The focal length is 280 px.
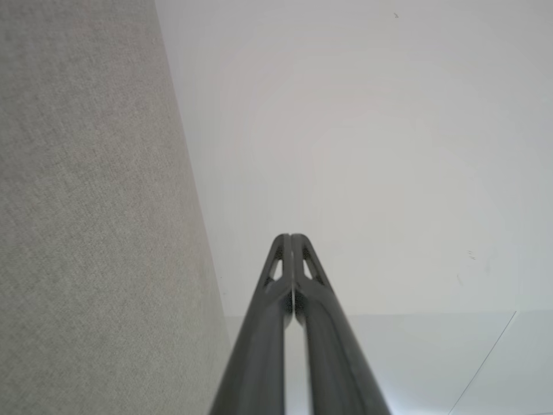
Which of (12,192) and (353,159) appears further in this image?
(353,159)

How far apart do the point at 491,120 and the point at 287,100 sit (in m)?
0.36

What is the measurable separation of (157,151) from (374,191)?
1.408ft

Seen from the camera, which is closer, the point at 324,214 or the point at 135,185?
the point at 135,185

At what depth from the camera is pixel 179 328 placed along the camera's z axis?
337mm

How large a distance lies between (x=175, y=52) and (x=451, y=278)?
0.78m

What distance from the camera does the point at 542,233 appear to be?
1.876ft

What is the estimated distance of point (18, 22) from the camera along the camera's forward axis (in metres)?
0.15

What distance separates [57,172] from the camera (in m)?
0.17

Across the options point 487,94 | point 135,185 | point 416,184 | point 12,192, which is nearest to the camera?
point 12,192

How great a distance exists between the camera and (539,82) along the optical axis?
414mm

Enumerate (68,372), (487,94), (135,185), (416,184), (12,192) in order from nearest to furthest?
(12,192), (68,372), (135,185), (487,94), (416,184)

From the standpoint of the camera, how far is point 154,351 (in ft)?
0.93

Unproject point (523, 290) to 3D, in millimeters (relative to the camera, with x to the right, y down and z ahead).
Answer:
(618, 210, 670)

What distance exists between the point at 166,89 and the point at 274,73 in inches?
8.63

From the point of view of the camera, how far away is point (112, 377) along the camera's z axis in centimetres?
22.2

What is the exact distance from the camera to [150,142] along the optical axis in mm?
279

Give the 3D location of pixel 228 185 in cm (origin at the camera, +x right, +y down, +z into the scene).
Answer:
(-10.6, -5.1, 63.3)

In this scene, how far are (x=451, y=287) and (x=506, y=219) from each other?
0.23 m

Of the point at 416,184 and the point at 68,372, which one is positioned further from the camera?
the point at 416,184

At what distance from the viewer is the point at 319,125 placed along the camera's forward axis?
52.5 cm

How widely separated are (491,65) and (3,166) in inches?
22.97

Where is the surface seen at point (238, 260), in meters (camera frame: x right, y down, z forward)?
(-0.099, 0.134, 0.747)
